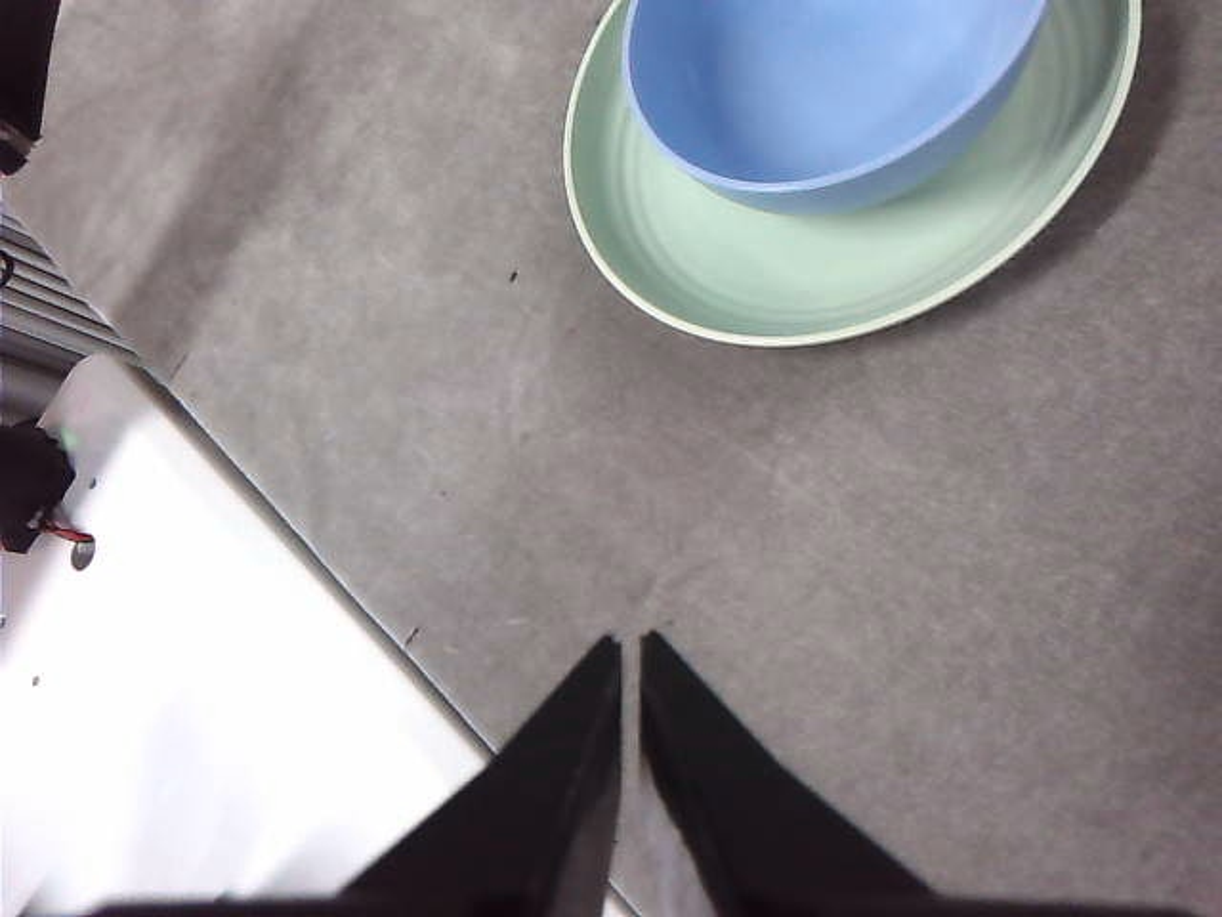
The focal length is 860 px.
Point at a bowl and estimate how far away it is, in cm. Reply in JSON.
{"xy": [804, 106], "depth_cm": 32.4}
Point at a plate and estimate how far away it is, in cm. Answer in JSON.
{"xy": [728, 272], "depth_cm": 32.2}
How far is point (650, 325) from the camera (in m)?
0.34
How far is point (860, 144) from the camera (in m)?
0.31
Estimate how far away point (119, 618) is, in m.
0.43
